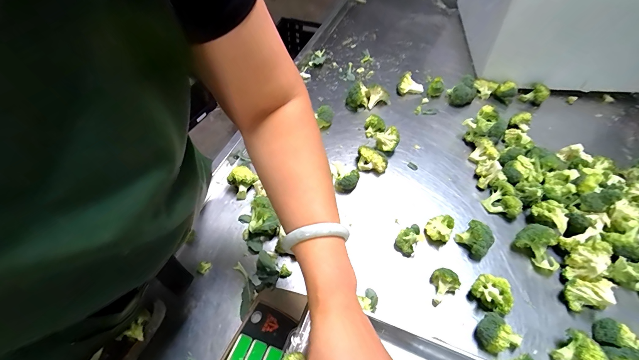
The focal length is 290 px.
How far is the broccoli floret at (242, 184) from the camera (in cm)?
60.1
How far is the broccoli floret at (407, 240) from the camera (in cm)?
53.7
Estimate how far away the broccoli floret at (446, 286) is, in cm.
49.1
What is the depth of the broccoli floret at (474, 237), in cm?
53.4
